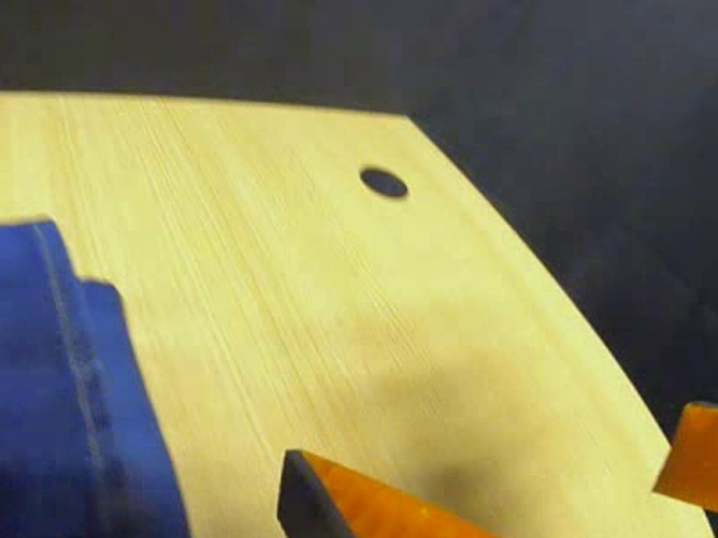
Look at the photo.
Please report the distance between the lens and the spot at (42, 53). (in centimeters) 41.1 cm
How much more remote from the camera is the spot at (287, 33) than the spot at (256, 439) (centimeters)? 21.9 cm
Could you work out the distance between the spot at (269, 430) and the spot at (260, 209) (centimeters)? 22.3 cm
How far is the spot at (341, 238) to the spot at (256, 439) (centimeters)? 22.6 cm
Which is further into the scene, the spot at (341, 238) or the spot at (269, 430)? The spot at (341, 238)
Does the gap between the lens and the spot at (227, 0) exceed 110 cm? No
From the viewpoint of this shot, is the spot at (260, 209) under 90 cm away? Yes
